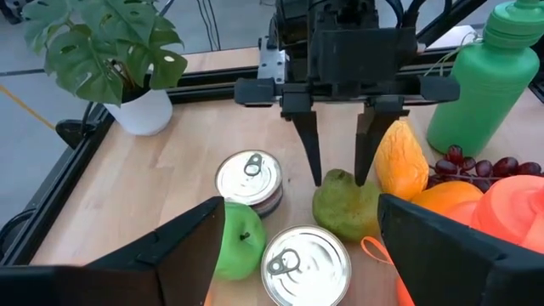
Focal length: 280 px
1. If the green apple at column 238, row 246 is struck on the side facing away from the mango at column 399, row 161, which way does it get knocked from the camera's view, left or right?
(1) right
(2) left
1
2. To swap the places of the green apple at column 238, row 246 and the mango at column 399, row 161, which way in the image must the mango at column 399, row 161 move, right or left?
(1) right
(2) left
2
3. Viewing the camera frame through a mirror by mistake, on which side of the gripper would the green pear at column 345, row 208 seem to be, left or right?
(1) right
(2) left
2
